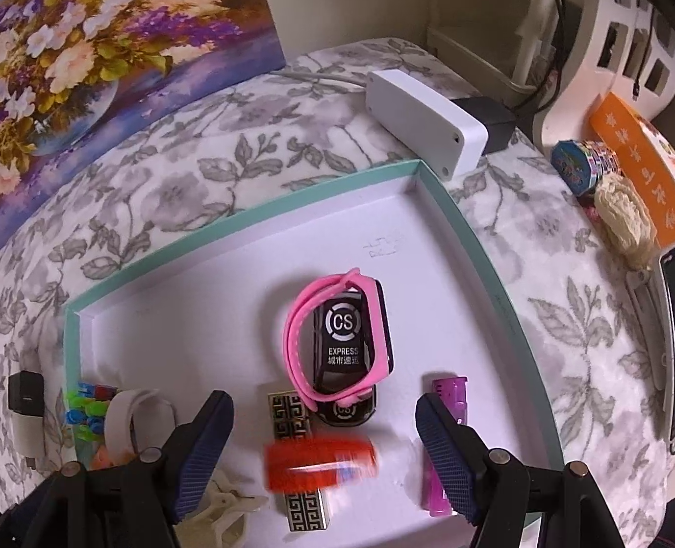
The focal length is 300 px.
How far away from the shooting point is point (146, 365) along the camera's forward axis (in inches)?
6.75

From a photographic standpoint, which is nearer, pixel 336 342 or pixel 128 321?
pixel 336 342

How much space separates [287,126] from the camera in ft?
0.84

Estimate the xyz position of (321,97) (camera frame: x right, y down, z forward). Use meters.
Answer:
(-0.014, -0.184, 0.274)

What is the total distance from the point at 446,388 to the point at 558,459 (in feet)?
0.27

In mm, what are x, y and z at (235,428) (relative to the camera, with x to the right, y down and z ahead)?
(-60, 89, 152)

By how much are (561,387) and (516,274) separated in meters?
0.08

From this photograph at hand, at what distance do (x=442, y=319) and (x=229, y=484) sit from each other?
16.1cm

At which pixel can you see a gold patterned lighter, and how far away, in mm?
(306, 511), 118 mm

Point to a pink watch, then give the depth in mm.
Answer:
[341, 336], 143 mm

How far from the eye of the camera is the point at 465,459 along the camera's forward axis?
0.06 m

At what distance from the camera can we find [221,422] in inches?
3.66

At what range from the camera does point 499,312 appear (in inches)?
6.05

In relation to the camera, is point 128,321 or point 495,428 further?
point 128,321

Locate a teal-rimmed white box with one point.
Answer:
(239, 219)

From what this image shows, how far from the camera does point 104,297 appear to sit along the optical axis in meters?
0.18

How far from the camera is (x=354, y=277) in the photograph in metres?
0.14

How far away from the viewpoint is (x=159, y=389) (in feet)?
0.54

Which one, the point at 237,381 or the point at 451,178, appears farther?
the point at 451,178

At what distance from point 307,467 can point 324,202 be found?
156 mm

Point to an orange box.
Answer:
(649, 175)
